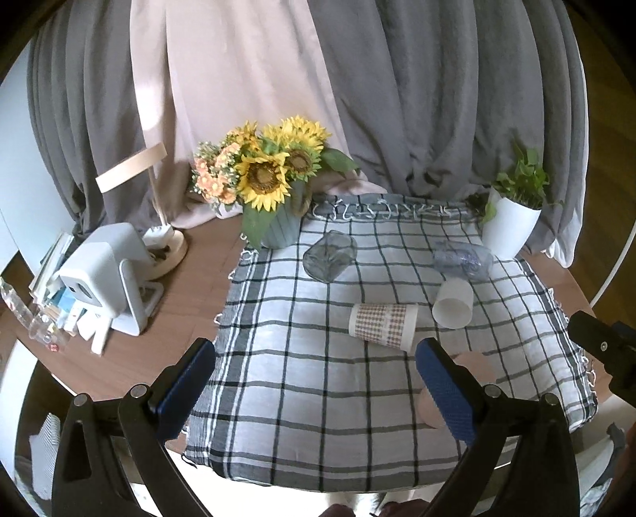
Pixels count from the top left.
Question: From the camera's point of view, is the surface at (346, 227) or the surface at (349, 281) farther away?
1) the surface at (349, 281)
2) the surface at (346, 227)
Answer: 2

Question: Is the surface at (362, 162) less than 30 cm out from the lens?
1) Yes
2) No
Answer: 2

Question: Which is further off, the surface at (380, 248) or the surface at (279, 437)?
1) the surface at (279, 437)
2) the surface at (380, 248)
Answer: 2

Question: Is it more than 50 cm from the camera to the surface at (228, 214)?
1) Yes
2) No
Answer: 1

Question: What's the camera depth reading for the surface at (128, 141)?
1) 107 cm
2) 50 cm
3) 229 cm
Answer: 2

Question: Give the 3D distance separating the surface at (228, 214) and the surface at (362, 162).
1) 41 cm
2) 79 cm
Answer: 1

